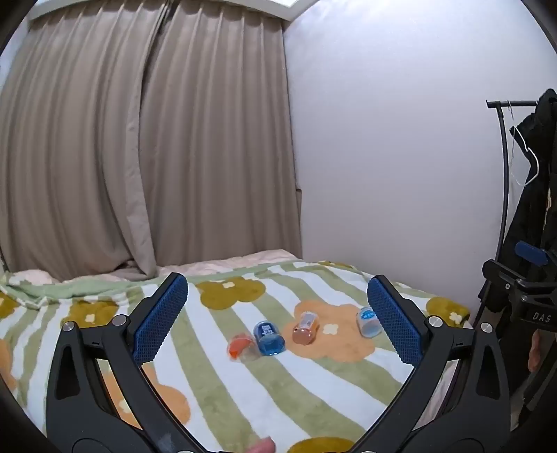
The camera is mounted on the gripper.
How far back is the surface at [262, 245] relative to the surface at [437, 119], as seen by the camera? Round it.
96 centimeters
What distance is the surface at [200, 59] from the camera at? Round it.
106 centimeters
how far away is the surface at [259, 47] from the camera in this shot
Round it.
119 centimeters
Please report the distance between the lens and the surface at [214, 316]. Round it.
62 centimeters
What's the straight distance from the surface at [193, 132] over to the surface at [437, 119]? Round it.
125 centimeters
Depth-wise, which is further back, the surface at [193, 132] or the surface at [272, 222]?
the surface at [272, 222]
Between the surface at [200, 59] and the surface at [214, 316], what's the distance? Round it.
146 centimeters
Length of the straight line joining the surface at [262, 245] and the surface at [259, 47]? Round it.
147 centimeters
